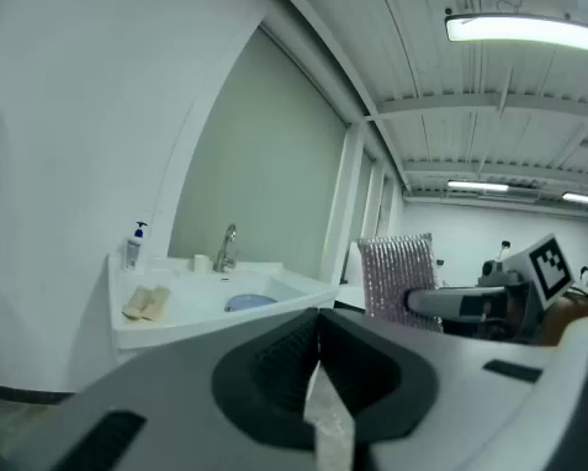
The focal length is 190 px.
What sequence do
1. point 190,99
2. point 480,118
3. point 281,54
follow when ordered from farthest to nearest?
point 480,118
point 281,54
point 190,99

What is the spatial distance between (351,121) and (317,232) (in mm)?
1478

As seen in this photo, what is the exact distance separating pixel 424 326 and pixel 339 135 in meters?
2.27

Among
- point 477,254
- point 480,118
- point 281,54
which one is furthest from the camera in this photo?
point 477,254

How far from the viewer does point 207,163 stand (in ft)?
3.27

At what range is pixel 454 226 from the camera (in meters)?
3.30

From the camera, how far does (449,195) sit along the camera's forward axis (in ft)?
10.95

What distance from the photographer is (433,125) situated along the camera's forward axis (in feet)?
6.12

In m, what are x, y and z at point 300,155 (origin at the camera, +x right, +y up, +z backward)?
(0.043, 0.700, -1.548)

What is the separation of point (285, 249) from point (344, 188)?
1014 millimetres

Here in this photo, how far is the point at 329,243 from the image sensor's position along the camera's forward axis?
2.03 metres

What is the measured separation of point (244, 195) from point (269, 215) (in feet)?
0.85

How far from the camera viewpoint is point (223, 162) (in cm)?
106.7

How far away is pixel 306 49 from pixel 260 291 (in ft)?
6.36

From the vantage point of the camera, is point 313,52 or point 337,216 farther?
point 337,216

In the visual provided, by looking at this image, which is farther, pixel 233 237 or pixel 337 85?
pixel 337 85

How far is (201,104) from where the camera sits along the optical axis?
75.1 cm

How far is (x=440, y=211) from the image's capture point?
3.50 m

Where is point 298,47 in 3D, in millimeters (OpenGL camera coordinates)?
(-14, 1598, -1144)

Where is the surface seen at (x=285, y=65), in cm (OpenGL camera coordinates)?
(-11.8, 142.0, -121.6)

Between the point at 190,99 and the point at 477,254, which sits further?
the point at 477,254

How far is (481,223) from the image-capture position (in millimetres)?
2934

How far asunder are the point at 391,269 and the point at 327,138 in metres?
1.95
